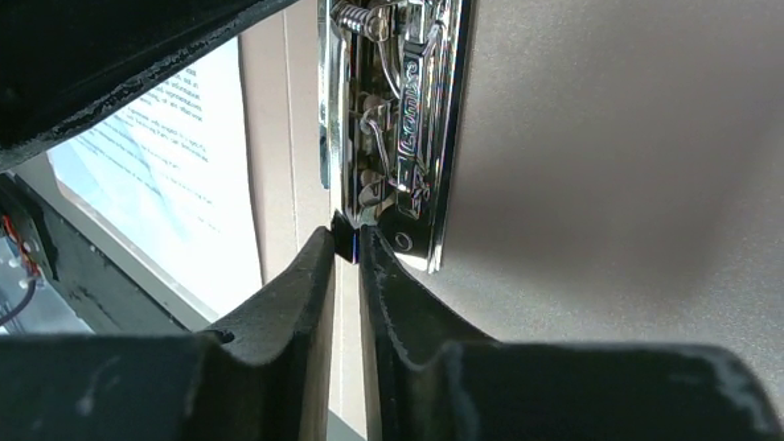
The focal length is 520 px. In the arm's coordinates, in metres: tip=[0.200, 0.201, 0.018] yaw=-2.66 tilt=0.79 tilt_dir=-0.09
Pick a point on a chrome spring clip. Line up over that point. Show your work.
Chrome spring clip: pixel (401, 44)
Spot straight below the gripper: (347, 236)
Offset right in the picture ~ 0.013 m
Offset up in the picture ~ 0.057 m
Picture right, in the arm's axes = (cos(yaw), sin(yaw)) = (cos(-2.66), sin(-2.66)) = (-0.886, -0.463)
Picture up, in the arm's axes = (-sin(yaw), cos(yaw)) = (0.463, -0.886)
Move = offset right * picture right + offset up * picture up = 0.013 * (-0.886, -0.463) + 0.057 * (0.463, -0.886) = (0.015, -0.057) m
New position = tip + move = (0.200, 0.201) + (0.015, -0.057) = (0.215, 0.144) m
Distance to move = sqrt(0.015**2 + (-0.057)**2) = 0.059 m
Lined up already (within 0.02 m)? 0.059 >= 0.02, so no
